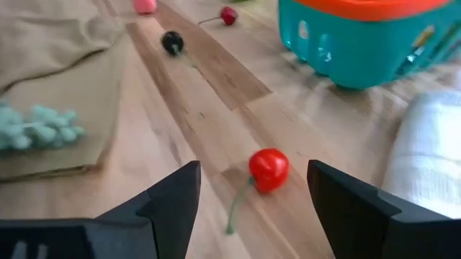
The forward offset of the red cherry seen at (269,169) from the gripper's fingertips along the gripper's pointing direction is 21 mm.
